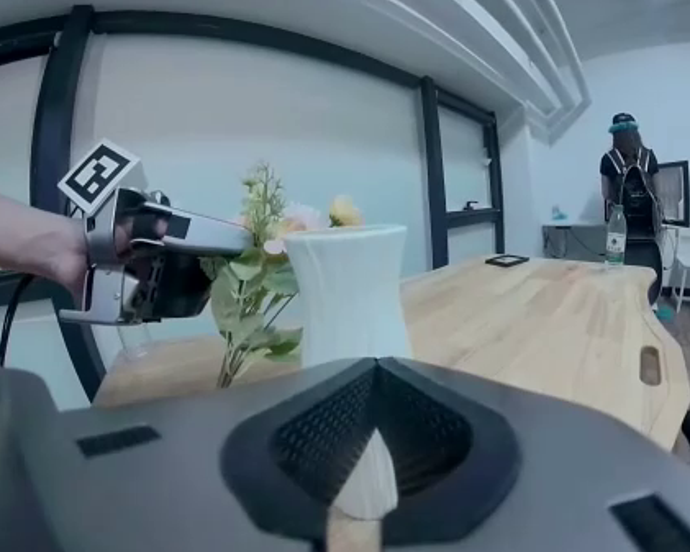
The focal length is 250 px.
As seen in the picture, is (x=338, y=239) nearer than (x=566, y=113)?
Yes

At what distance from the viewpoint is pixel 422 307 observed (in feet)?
2.00

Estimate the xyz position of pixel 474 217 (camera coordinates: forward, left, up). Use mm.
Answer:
(1657, -974, 430)

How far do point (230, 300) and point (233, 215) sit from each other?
785 millimetres

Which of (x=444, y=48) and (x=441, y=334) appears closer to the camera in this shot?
(x=441, y=334)

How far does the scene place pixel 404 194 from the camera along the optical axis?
1.30 meters

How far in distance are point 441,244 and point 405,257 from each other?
24.1cm

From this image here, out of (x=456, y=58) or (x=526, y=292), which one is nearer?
(x=526, y=292)

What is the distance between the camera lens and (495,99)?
1321mm

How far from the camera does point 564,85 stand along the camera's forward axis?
1.24m

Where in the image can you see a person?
(633,200)

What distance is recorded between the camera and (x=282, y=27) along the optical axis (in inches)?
28.18

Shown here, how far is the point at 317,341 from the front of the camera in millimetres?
144

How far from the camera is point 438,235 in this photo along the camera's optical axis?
137.1 cm

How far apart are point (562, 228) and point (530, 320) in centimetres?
225.7

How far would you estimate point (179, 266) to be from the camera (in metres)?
0.23

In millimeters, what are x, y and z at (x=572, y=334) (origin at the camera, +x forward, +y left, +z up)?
(349, -418, -129)

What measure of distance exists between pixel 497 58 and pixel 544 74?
52.9cm

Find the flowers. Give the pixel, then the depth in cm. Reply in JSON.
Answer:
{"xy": [263, 254], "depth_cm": 22.0}

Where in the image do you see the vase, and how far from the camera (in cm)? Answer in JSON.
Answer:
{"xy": [348, 294], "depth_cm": 13.3}
